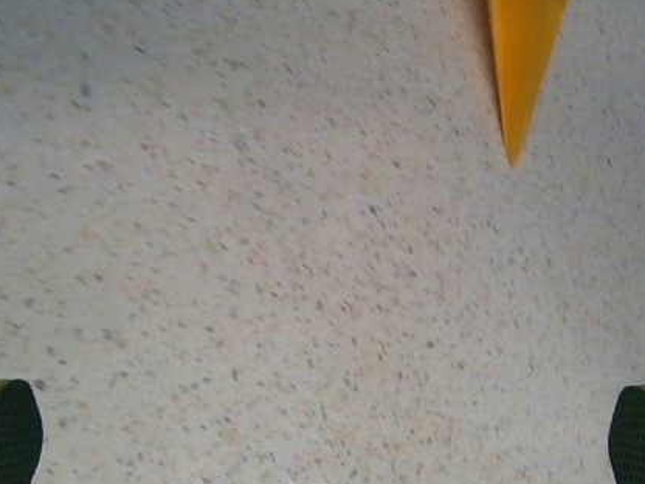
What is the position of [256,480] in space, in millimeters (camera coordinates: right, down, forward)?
(-27, 97, 255)

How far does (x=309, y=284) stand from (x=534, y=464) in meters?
0.179

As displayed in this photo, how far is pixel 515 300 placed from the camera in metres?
0.337

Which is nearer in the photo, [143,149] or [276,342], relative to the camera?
[143,149]

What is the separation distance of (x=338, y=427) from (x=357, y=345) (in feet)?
0.121

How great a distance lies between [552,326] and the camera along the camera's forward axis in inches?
13.92

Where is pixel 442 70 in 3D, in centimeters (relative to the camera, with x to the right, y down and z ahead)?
(6.2, -8.9, 30.8)

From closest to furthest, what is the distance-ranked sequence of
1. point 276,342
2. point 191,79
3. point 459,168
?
point 191,79, point 276,342, point 459,168

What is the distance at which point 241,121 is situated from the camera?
0.249 metres

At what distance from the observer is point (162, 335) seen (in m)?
0.233

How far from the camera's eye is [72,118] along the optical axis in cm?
21.4

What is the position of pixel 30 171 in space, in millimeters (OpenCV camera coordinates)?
(-102, -25, 207)

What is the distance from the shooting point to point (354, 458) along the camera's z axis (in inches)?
11.06

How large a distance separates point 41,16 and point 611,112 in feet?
1.108

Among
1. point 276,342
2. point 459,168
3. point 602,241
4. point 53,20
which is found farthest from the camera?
point 602,241

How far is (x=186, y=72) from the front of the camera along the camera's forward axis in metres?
0.236

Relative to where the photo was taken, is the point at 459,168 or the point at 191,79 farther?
the point at 459,168

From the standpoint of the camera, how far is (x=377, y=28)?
285mm

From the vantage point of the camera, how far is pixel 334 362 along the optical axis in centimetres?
27.4

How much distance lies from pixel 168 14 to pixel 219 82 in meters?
0.033

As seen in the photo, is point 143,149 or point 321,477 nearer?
point 143,149

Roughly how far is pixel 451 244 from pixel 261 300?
0.362 ft

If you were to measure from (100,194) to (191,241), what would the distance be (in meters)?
0.039
